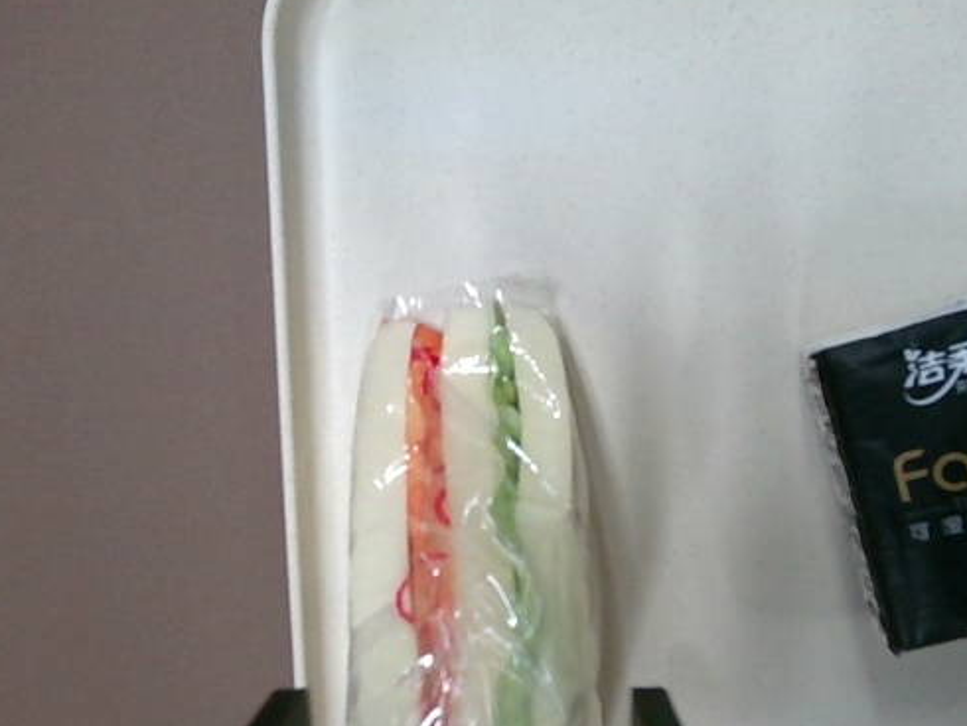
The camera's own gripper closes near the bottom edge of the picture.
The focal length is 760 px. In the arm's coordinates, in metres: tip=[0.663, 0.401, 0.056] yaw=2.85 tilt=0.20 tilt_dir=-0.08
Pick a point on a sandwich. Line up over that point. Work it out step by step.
Sandwich: pixel (472, 630)
Going straight down, the gripper lands at: (476, 712)
Offset right in the picture ~ -0.001 m
Offset up in the picture ~ 0.016 m
Picture right, in the arm's axes = (cos(yaw), sin(yaw)) = (cos(2.85), sin(2.85)) = (-0.958, 0.287)
Picture up, in the arm's axes = (-sin(yaw), cos(yaw)) = (-0.287, -0.958)
Move = offset right * picture right + offset up * picture up = -0.001 * (-0.958, 0.287) + 0.016 * (-0.287, -0.958) = (-0.004, -0.016) m
Goal = tip + move = (0.663, 0.401) + (-0.004, -0.016) = (0.659, 0.385) m
Length of the move = sqrt((-0.004)**2 + (-0.016)**2) = 0.016 m
Already lined up (within 0.02 m)? 0.016 < 0.02, so yes
